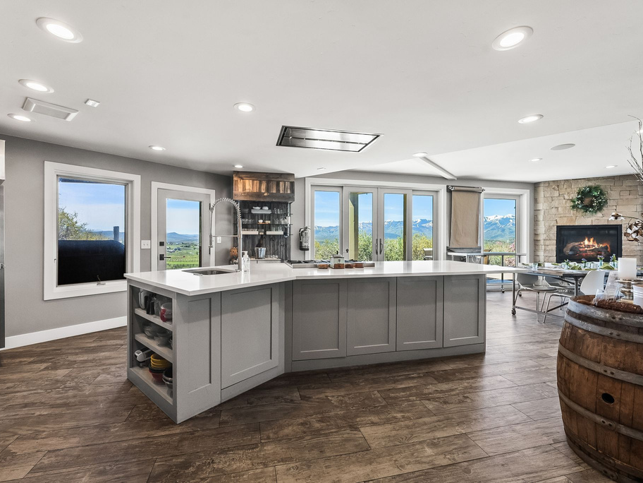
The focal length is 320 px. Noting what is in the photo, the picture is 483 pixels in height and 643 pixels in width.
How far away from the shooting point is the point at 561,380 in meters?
1.75

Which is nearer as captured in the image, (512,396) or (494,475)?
(494,475)

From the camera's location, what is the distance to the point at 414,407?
87.3 inches

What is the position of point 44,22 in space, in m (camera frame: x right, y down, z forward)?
(-1.36, -1.07, 1.54)

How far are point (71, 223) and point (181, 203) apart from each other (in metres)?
1.42

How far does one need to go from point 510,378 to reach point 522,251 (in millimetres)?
5832

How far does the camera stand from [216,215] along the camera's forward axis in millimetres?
5253

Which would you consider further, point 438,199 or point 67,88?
point 438,199

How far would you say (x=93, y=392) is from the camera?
2.40 meters

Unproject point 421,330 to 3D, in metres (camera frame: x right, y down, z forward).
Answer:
(0.97, 0.86, 3.12)

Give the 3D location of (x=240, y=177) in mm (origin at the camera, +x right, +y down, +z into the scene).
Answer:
(-1301, -1014, 5077)

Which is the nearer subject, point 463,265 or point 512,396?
point 512,396

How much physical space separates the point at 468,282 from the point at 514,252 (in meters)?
5.31

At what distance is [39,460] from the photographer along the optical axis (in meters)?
1.66

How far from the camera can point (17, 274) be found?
3.46 meters

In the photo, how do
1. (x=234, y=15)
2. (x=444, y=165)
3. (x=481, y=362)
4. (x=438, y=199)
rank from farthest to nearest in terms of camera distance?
(x=438, y=199) → (x=444, y=165) → (x=481, y=362) → (x=234, y=15)

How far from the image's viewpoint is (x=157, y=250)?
183 inches

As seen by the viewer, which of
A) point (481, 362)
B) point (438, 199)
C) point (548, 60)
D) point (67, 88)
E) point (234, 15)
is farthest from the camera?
point (438, 199)

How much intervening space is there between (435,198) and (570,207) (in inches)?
115

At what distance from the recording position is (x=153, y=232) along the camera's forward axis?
4.57 m

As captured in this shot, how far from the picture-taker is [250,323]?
95.9 inches

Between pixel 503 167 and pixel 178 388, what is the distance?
6262mm

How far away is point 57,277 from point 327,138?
361cm
